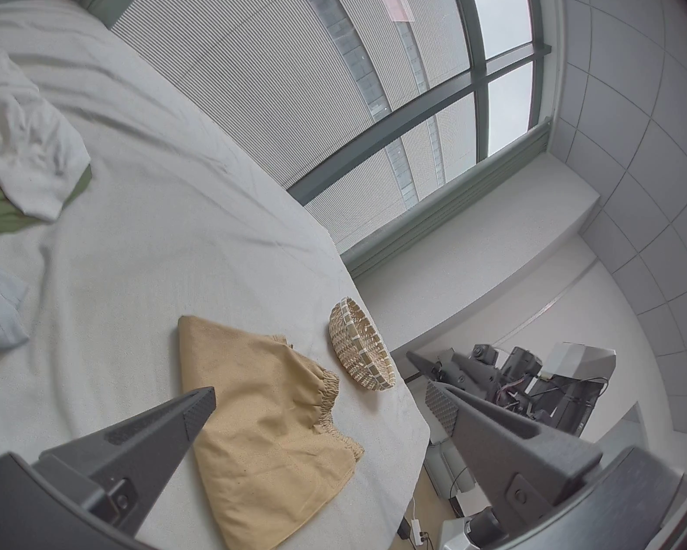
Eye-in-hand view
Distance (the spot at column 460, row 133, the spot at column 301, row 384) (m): 2.07
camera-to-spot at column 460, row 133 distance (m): 1.56
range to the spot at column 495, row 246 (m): 1.86
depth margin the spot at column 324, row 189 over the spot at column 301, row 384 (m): 1.07
